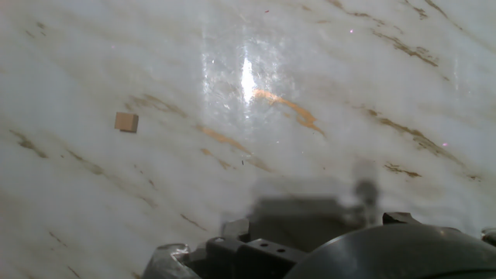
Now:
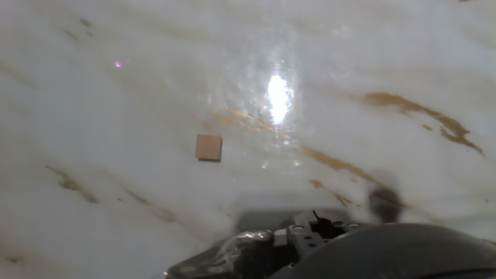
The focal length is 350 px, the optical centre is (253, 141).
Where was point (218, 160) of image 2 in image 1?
[135, 132]
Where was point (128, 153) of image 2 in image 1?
[69, 123]
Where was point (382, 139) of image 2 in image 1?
[254, 122]
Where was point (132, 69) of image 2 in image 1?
[74, 61]
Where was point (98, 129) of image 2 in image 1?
[47, 105]
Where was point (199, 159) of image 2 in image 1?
[120, 130]
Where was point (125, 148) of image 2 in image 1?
[67, 119]
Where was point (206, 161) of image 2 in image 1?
[125, 132]
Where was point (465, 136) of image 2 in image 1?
[313, 122]
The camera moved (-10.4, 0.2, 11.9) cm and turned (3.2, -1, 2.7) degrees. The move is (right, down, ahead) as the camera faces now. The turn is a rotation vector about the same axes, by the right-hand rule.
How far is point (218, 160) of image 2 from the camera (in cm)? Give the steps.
Same point in image 1: (135, 132)
Lens distortion: small
Without the rotation = (135, 132) rotated by (-3.2, 1, -2.7) degrees = (142, 157)
Shift in x = 142 - 218 = -76 px
Pixels from centre = 142 - 253 = -111 px
Depth = (focal length * move right - pixels from centre * move ahead) / shift = (350 * (-10.4) - (-111) * 11.9) / (-76) = (-3640 - (-1320.9)) / (-76) = -2319.1 / (-76) = 30.5 cm
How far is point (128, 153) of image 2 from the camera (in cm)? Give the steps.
Same point in image 1: (69, 123)
Lens distortion: small
Without the rotation = (69, 123) rotated by (-3.2, 1, -2.7) degrees = (77, 151)
Shift in x = 77 - 128 = -51 px
Pixels from centre = 77 - 253 = -176 px
Depth = (focal length * move right - pixels from centre * move ahead) / shift = (350 * (-10.4) - (-176) * 11.9) / (-51) = (-3640 - (-2094.4)) / (-51) = -1545.6 / (-51) = 30.3 cm
